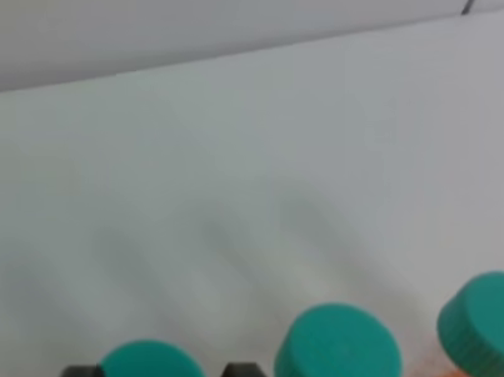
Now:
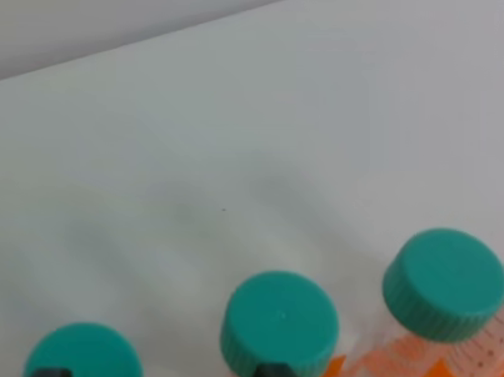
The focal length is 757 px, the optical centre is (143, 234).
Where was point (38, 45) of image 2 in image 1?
[110, 52]
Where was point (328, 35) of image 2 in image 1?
[392, 71]
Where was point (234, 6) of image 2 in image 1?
[301, 34]
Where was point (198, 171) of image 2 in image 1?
[259, 188]
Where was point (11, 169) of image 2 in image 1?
[77, 167]
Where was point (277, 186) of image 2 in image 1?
[336, 211]
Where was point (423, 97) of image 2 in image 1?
[483, 140]
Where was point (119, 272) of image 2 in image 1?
[177, 278]
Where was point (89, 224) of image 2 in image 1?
[150, 228]
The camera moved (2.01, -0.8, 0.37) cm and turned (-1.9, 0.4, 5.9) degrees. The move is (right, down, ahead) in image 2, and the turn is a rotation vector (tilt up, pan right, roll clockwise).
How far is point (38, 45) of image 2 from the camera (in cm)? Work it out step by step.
Match in image 1: (110, 52)
Lens distortion: small
With the camera's turn undone = (110, 52) rotated by (1.9, -0.4, -5.9) degrees = (84, 30)
Shift in x = 84 - 38 = 46 px
Pixels from centre = 84 - 143 = -59 px
Depth = (focal length · move right - pixels from centre · move ahead) / shift = (757 · 2.01 - (-59) · 0.37) / 46 = (1521.57 - (-21.83)) / 46 = 1543.4 / 46 = 33.6 cm
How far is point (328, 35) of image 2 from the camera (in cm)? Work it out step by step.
Match in image 1: (392, 71)
Lens distortion: small
With the camera's turn undone = (392, 71) rotated by (1.9, -0.4, -5.9) degrees = (369, 20)
Shift in x = 369 - 328 = 41 px
Pixels from centre = 369 - 143 = 226 px
Depth = (focal length · move right - pixels from centre · move ahead) / shift = (757 · 2.01 - 226 · 0.37) / 41 = (1521.57 - 83.62) / 41 = 1437.95 / 41 = 35.1 cm
